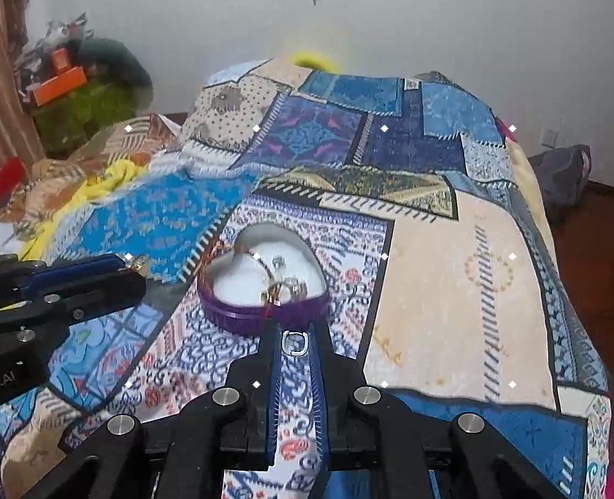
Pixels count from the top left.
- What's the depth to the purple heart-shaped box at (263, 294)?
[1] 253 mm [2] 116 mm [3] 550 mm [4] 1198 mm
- 1
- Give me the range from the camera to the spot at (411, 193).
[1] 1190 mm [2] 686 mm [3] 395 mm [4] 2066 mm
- 3
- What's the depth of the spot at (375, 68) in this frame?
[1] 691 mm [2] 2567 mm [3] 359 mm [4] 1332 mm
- 4
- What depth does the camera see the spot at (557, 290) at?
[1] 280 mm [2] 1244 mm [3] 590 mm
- 1
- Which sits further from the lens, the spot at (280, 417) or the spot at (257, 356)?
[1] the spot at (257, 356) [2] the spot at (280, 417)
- 2
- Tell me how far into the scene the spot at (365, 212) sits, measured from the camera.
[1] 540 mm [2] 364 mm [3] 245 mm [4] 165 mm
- 2
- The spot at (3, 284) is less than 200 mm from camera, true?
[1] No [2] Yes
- 2
